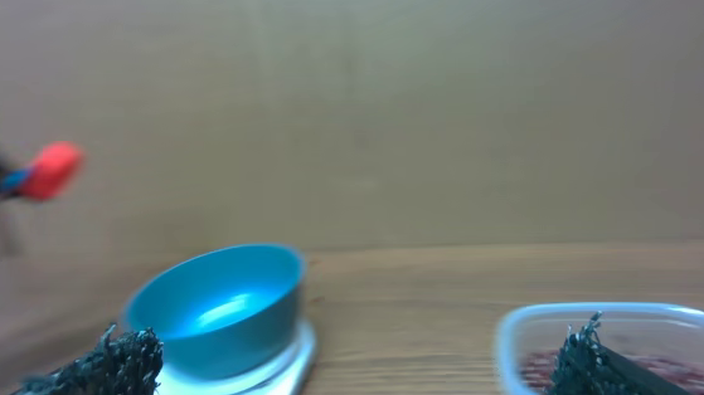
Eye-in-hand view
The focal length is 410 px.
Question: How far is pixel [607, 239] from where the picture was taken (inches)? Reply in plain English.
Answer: The distance between the lens and pixel [607, 239] is 22.4 in.

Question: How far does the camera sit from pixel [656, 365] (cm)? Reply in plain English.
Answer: Pixel [656, 365] has a depth from the camera of 29.3 cm.

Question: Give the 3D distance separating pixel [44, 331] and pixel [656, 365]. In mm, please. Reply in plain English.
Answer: The vector from pixel [44, 331] to pixel [656, 365] has a length of 722 mm.

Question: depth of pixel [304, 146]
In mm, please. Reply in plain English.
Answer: From the lens, pixel [304, 146] is about 651 mm away.

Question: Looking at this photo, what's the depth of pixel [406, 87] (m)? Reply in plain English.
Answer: The distance from the camera to pixel [406, 87] is 0.581 m.

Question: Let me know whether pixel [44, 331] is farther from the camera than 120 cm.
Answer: No.

